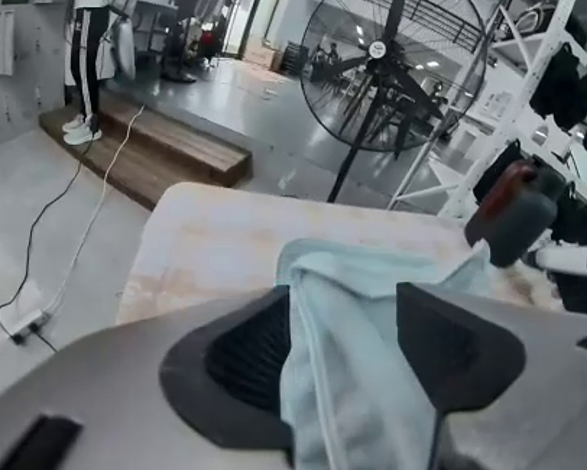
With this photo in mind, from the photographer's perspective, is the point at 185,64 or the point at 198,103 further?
the point at 185,64

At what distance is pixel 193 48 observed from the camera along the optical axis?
2.363m

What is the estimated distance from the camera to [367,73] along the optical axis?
2.225 feet

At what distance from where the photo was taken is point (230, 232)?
0.832ft

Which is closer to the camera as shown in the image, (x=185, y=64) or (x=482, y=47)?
(x=482, y=47)

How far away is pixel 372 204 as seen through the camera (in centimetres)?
163.1

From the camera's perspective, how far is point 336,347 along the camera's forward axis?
0.184 metres

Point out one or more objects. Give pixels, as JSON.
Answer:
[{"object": "towel", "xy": [350, 420]}]

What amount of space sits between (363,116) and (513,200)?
731 millimetres

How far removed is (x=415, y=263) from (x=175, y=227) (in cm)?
29.4

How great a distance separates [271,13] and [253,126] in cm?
501.3

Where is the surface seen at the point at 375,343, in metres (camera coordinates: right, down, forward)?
(0.069, 0.102, 0.189)

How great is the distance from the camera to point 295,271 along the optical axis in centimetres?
22.6

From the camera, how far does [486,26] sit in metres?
0.527

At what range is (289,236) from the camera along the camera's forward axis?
0.275 meters

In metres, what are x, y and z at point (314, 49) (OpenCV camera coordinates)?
(0.054, -0.786, 0.725)

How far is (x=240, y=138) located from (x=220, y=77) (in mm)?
1908

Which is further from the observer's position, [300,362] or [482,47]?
[482,47]
